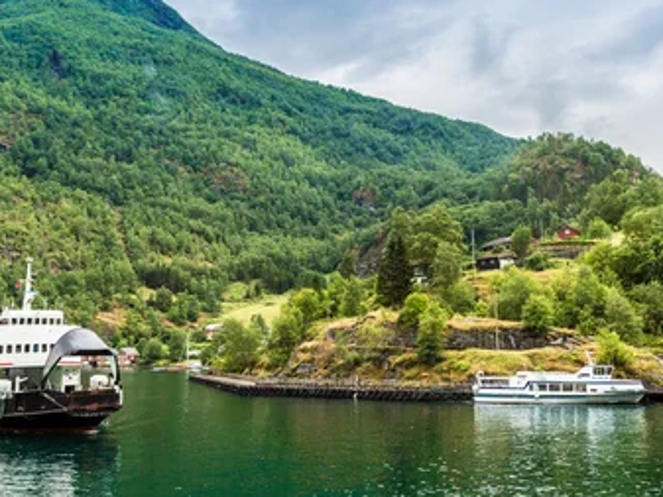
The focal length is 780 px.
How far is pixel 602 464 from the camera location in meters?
66.6

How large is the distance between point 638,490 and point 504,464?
44.1 ft

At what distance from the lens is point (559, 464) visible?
67.5 meters

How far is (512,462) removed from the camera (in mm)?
68732

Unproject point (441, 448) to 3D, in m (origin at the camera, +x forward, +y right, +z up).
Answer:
(77.00, 10.96, -19.85)

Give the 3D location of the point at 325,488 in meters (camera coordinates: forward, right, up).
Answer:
(60.26, -0.35, -18.34)

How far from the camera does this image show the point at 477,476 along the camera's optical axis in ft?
207

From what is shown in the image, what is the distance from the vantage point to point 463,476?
63170 millimetres

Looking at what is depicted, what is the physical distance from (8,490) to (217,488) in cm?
1556

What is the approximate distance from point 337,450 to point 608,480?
27175 millimetres

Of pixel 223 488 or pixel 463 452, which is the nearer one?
pixel 223 488

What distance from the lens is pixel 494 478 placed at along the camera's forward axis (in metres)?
62.0

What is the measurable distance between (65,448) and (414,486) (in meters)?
39.0

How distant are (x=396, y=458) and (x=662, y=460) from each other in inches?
924

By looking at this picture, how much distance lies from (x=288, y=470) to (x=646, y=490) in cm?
2900

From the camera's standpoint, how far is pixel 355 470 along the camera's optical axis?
66762 millimetres

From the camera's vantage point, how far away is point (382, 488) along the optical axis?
2335 inches

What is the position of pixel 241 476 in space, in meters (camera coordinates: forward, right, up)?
(65.69, -7.34, -18.88)

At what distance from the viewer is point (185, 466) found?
233 ft
